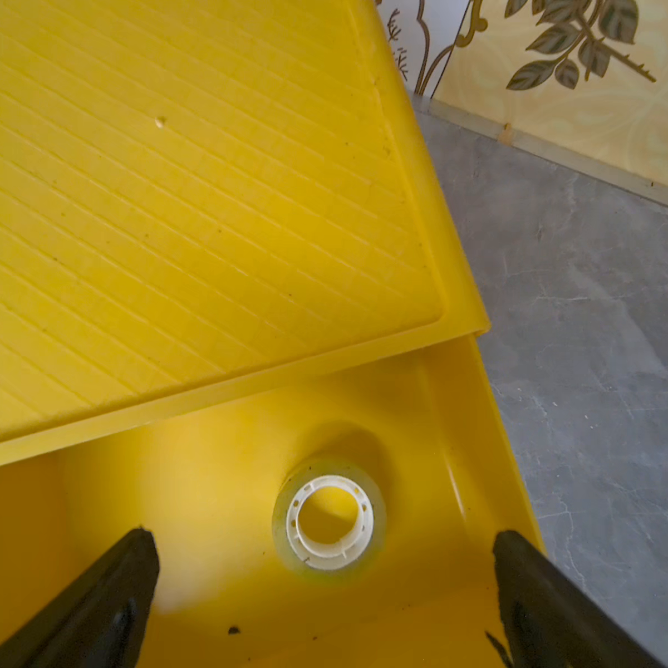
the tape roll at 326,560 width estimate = 4.7 centimeters.
